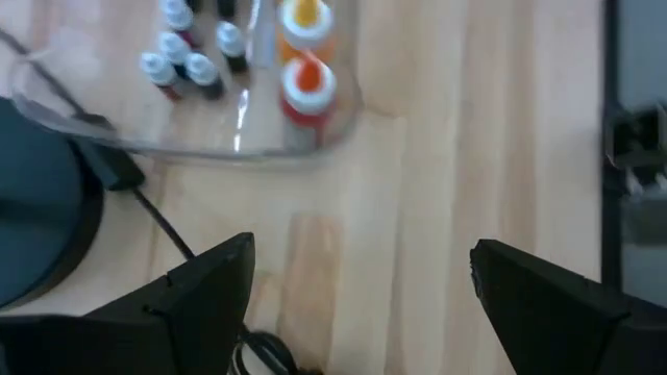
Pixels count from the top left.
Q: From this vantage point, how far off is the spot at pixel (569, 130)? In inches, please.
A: 12.4 in
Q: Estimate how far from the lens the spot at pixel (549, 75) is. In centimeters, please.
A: 32.0 cm
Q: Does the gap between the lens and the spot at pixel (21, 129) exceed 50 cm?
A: nope
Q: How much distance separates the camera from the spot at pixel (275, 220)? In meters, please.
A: 0.274 m
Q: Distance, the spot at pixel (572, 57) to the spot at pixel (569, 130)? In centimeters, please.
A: 7.4 cm
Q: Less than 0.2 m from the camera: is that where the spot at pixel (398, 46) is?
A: nope
